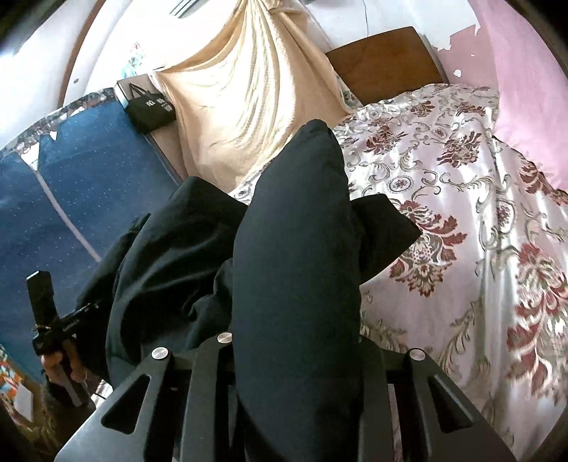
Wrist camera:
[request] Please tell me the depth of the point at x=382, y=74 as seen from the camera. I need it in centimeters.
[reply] 99.6 cm.
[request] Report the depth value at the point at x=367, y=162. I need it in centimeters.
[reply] 51.2 cm.
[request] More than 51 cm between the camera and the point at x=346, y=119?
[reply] Yes.
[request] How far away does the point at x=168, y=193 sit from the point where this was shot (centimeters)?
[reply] 122.7 cm.
